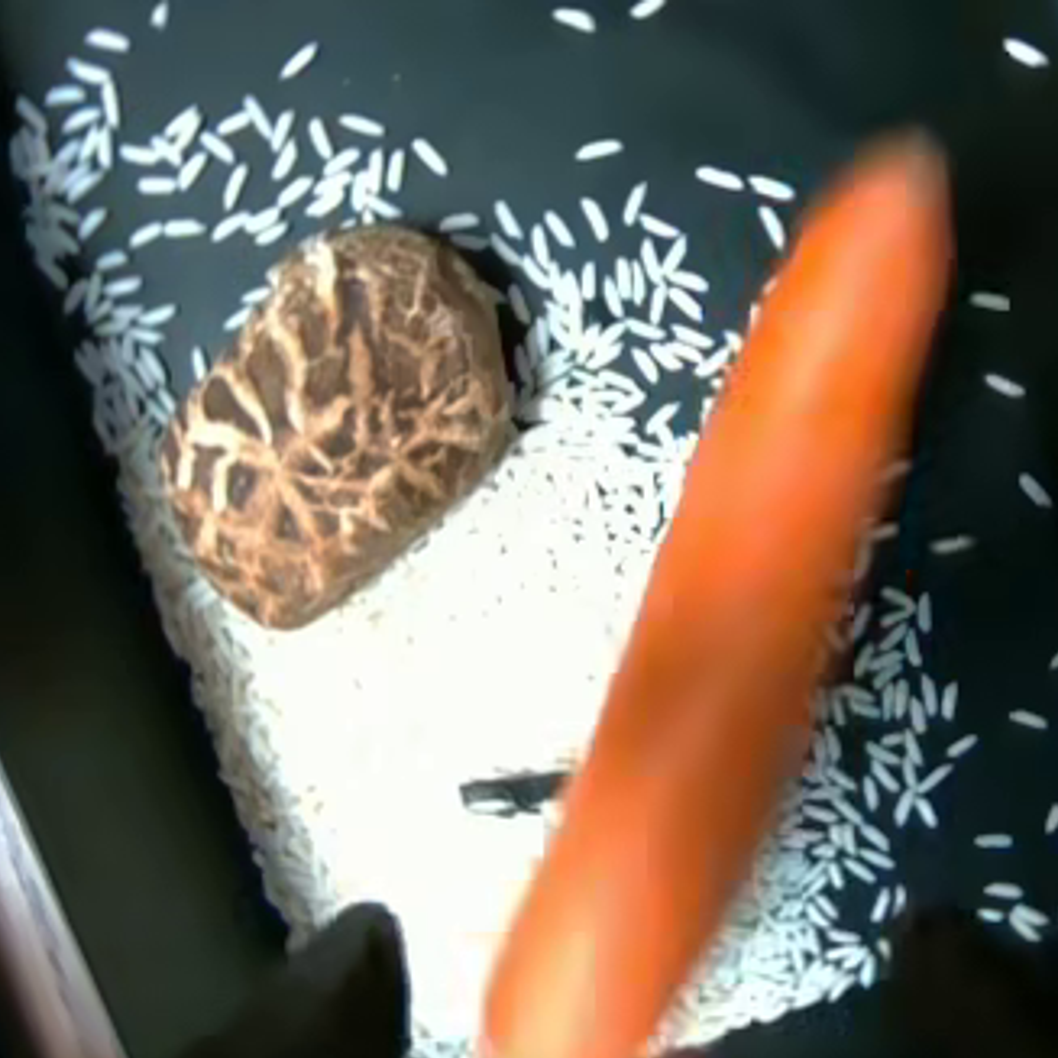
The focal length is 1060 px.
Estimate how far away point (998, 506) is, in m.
0.171
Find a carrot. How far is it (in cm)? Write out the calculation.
Position in the image: (700, 726)
Edges: (640, 612), (818, 681)
Apparent size = √((818 − 640)² + (681 − 612)²) = 191 px
Physical size ≈ 2.8 cm
Depth = focal length × physical size ÷ apparent size = 1060 × 2.8 ÷ 191 = 15.5 cm
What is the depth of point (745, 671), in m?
0.148
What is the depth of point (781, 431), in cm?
14.6
